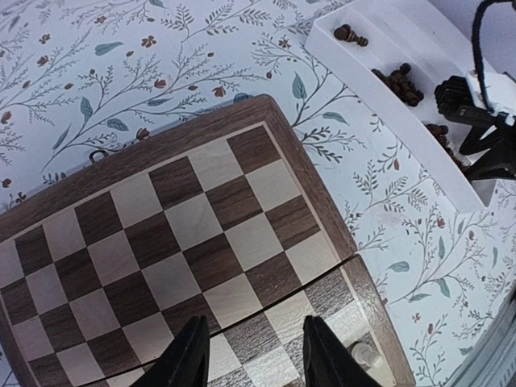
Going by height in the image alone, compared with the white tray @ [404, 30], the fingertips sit lower.
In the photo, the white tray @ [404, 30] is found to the right of the gripper.
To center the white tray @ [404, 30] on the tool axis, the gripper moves 20cm right and 16cm up.
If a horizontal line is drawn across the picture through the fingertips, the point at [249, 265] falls above it.
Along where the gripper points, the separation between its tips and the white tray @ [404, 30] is 30cm.
